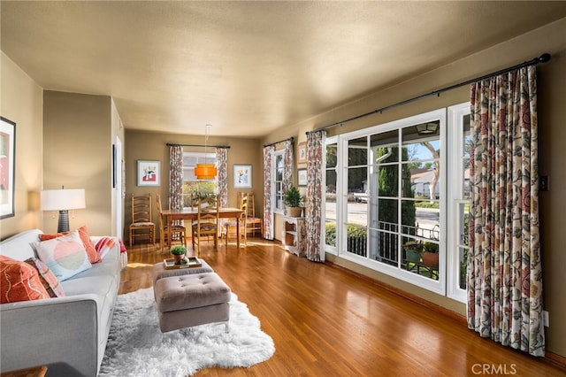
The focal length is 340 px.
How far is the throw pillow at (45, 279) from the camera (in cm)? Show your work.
Edge pixels: (32, 257), (60, 297)
True size: about 34.2 cm
Size in pixels = sqrt((60 - 32)^2 + (297 - 257)^2) = 49 px
Distance = focal length * true size / size in pixels = 340 * 34.2 / 49 = 237.3 cm
